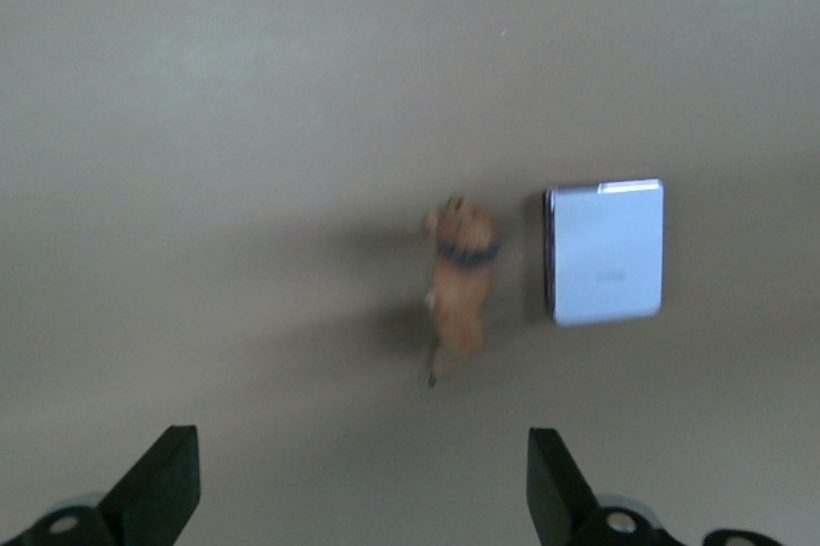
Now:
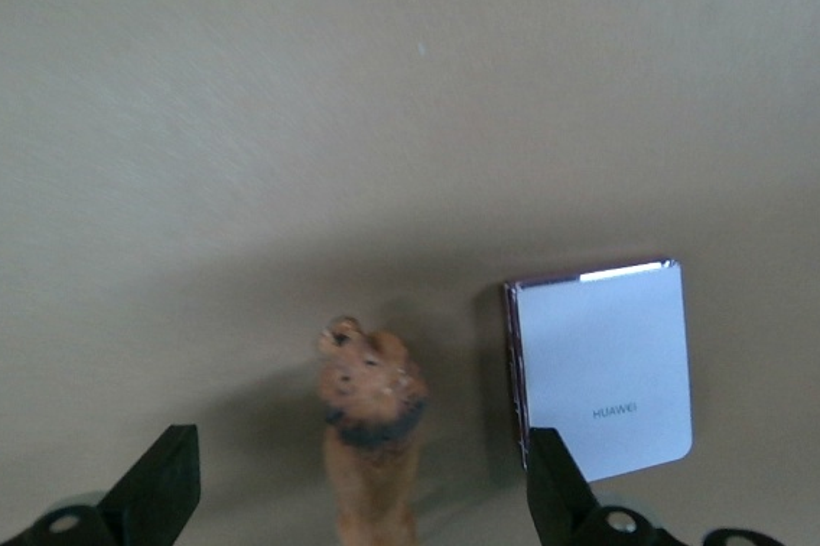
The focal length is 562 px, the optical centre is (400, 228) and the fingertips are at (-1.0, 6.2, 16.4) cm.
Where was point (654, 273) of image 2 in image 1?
[645, 192]
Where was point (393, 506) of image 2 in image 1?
[474, 307]
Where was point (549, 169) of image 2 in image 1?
[582, 116]
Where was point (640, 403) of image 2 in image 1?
[628, 275]
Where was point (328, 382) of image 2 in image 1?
[448, 230]
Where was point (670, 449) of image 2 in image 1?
[645, 308]
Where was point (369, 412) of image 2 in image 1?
[472, 247]
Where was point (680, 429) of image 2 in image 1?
[653, 295]
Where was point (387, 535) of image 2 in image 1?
[468, 324]
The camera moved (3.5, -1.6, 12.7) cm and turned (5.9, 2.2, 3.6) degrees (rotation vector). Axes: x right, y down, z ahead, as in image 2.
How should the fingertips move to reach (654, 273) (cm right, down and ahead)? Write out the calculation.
Match in image 1: (645, 192)
Lens distortion: small, but there's too little parallax to triangulate reliably
Depth ~ 22.7 cm
Right of the camera = (x - centre x) * depth / focal length = (654 - 400) * 22.7 / 562 = 10.3 cm
Down from the camera = (y - centre y) * depth / focal length = (273 - 228) * 22.7 / 562 = 1.8 cm
Offset = (right, down, depth) - fingertips = (10.3, 1.8, 22.7) - (-1.0, 6.2, 16.4) = (11.3, -4.4, 6.3) cm
Is that point where the fingertips would close? no
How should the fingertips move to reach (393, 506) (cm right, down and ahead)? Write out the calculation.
Match in image 1: (474, 307)
Lens distortion: small
Without the rotation = (474, 307) rotated by (-5.9, -2.2, -3.6) degrees = (460, 362)
Shift in y = 362 - 506 = -144 px
Pixels from centre = 362 - 228 = 134 px
Depth = (focal length * move down - pixels from centre * move ahead) / shift = (562 * (-1.6) - 134 * 12.7) / (-144) = (-899.2 - 1701.8) / (-144) = -2601 / (-144) = 18.1 cm
Right of the camera = (x - centre x) * depth / focal length = (393 - 400) * 18.1 / 562 = -0.2 cm
Down from the camera = (y - centre y) * depth / focal length = (506 - 228) * 18.1 / 562 = 9.0 cm
Offset = (right, down, depth) - fingertips = (-0.2, 9.0, 18.1) - (-1.0, 6.2, 16.4) = (0.8, 2.8, 1.7) cm
Is that point where the fingertips would close? no
